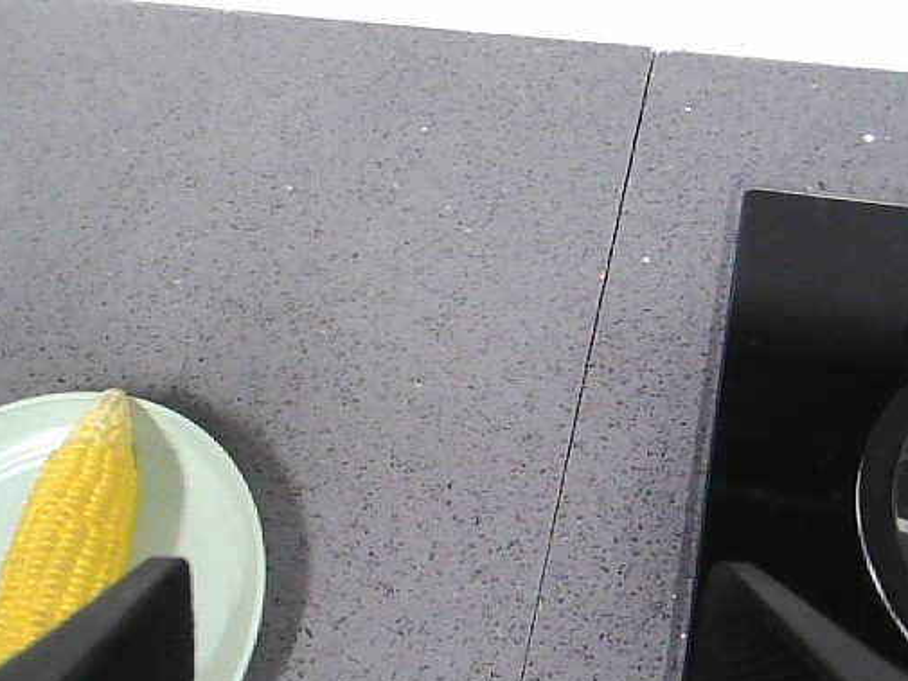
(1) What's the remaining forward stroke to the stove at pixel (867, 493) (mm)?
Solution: 226 mm from the fingertips.
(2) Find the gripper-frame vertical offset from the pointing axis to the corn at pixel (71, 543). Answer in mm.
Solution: Go 105 mm down.
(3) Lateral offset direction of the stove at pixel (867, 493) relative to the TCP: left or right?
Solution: For the stove at pixel (867, 493), it's right.
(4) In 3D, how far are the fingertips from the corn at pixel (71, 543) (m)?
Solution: 0.272 m from the fingertips.
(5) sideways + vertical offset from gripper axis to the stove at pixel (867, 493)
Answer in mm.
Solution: Shift 172 mm right and 97 mm down.
